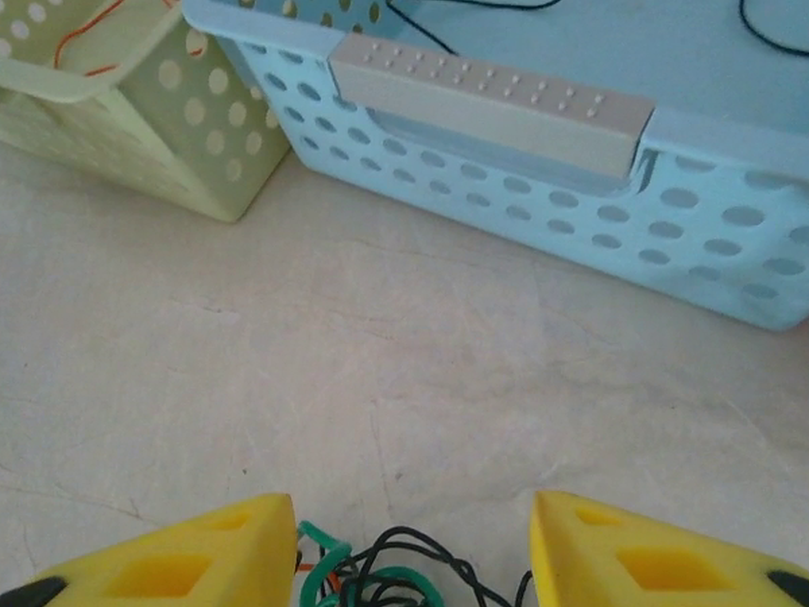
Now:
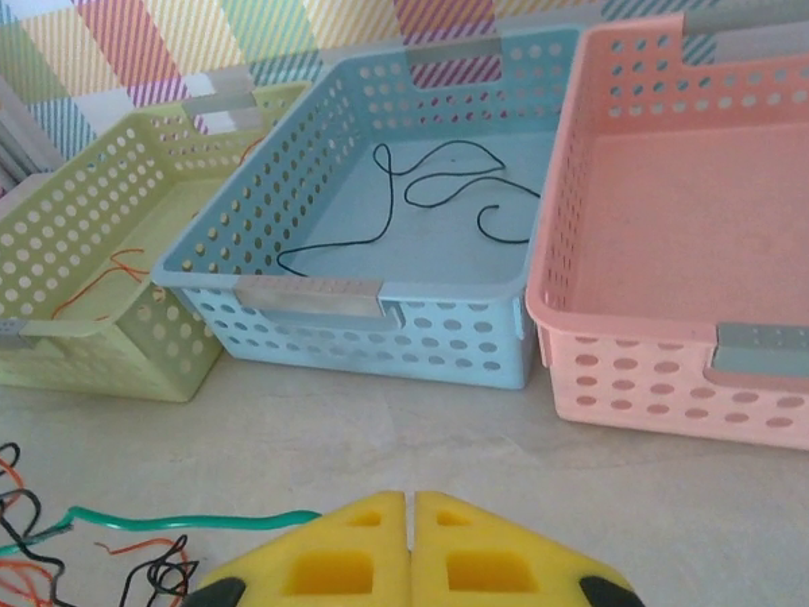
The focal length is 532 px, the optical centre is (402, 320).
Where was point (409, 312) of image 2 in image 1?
[666, 174]
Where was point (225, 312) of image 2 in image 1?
[304, 96]
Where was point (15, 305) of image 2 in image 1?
[1, 21]
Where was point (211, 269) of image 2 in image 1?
[285, 10]
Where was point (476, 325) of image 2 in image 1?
[797, 230]
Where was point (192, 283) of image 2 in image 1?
[253, 34]
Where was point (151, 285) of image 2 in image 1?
[183, 24]
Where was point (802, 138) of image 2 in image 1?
out of view
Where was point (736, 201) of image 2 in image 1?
out of view
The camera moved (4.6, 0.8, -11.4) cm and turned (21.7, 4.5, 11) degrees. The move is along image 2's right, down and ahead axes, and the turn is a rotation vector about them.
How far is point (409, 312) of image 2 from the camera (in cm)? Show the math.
Match in image 1: (666, 174)
Lens distortion: small
With the camera's turn undone = (666, 174) rotated by (-21.7, -4.5, -11) degrees = (594, 339)
Disparity in x = 594 − 409 = 185 px
Pixels from centre = 594 − 402 = 192 px
Depth = (focal length × move right − pixels from centre × move ahead) ÷ disparity = (532 × 4.6 − 192 × (-11.4)) ÷ 185 = (2447.2 − (-2188.8)) ÷ 185 = 4636 ÷ 185 = 25.1 cm
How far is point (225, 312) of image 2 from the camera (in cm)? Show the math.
Match in image 1: (304, 96)
Lens distortion: small
With the camera's turn undone = (304, 96) rotated by (-21.7, -4.5, -11) degrees = (248, 331)
Disparity in x = 248 − 225 = 23 px
Pixels from centre = 248 − 402 = -154 px
Depth = (focal length × move right − pixels from centre × move ahead) ÷ disparity = (532 × 4.6 − (-154) × (-11.4)) ÷ 23 = (2447.2 − 1755.6) ÷ 23 = 691.6 ÷ 23 = 30.1 cm
